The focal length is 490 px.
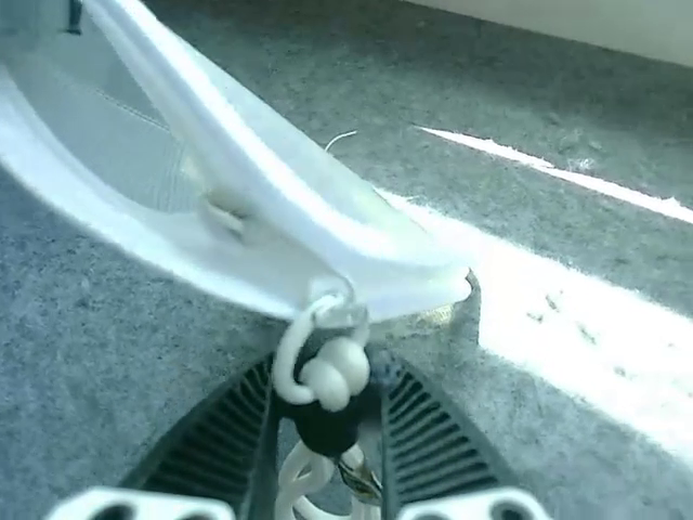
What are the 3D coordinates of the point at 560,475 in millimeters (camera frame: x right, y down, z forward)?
(83, 89, 203)

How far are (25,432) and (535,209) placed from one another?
11.52 inches

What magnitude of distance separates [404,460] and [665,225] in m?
0.260

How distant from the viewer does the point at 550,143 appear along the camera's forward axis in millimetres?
329

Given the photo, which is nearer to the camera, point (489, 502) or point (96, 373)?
point (489, 502)

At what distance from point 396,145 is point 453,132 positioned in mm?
41

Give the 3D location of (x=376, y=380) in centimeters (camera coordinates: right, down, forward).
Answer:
(0.4, 2.6, 10.6)

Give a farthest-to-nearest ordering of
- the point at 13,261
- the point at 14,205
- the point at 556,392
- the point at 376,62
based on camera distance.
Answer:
the point at 376,62
the point at 14,205
the point at 13,261
the point at 556,392

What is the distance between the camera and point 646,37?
0.378 meters

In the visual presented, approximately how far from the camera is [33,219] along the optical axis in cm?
31.8

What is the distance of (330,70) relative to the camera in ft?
1.318

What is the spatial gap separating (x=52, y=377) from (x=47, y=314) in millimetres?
41

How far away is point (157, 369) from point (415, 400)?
185 mm

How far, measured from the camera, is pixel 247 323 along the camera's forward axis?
258 millimetres

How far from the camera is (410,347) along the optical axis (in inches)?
9.56

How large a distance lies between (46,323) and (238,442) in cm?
23.2

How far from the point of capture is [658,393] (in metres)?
0.220

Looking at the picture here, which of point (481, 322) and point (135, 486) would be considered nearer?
point (135, 486)

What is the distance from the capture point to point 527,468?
0.673ft

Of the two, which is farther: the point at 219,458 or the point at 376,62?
the point at 376,62

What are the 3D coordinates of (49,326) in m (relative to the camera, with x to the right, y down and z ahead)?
(-0.168, 0.036, 0.266)

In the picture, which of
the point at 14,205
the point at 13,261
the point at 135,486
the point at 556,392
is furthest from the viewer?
the point at 14,205

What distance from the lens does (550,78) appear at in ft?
1.227
